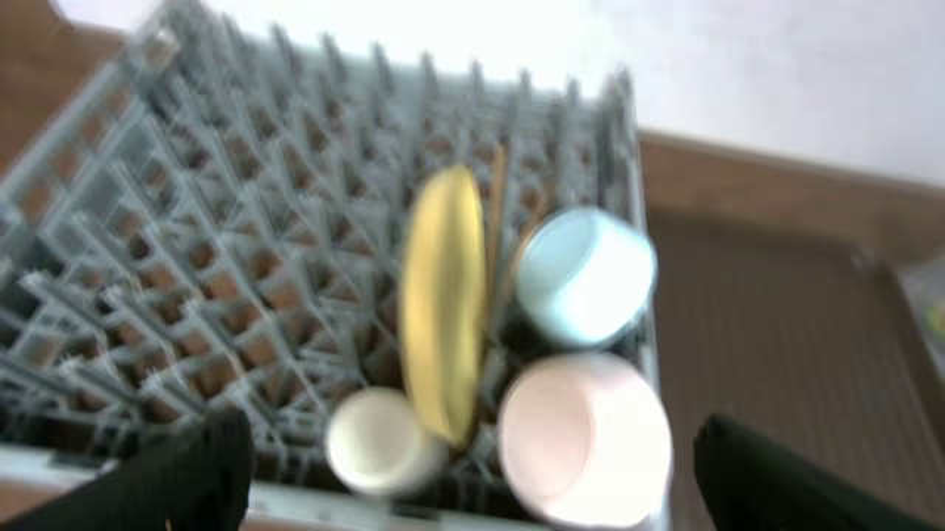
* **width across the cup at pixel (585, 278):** 10.9 centimetres
